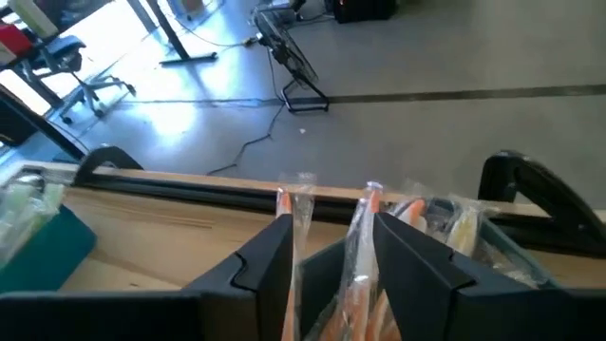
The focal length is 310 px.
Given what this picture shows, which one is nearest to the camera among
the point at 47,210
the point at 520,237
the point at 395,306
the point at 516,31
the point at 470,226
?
the point at 395,306

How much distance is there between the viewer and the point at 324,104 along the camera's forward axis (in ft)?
6.29

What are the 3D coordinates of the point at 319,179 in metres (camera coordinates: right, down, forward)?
(0.085, 0.048, 1.552)

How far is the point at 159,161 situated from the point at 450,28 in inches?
88.04

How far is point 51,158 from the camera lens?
2.47 meters

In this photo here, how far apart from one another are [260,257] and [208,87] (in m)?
2.76

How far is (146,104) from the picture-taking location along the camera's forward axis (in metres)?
2.75

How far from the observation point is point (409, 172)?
55.88 inches

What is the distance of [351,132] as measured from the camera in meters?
1.72

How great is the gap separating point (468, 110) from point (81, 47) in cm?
309.0

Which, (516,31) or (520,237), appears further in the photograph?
(516,31)

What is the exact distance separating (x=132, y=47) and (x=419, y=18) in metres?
3.19

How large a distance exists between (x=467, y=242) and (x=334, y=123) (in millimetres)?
1685

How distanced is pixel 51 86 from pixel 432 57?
334.0 cm

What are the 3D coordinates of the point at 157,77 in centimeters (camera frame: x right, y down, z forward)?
(-146.0, -93.3, 310.4)

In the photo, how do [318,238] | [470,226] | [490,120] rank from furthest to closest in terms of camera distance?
1. [490,120]
2. [318,238]
3. [470,226]

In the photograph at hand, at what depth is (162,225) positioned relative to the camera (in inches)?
15.07

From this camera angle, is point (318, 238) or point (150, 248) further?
point (150, 248)

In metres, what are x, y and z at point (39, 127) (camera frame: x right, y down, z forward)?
(-1.750, -0.284, 2.064)

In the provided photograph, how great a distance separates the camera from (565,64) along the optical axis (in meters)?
1.60

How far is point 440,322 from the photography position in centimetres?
6.3

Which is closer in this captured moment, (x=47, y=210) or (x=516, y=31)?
(x=47, y=210)

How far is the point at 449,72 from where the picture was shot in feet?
6.01
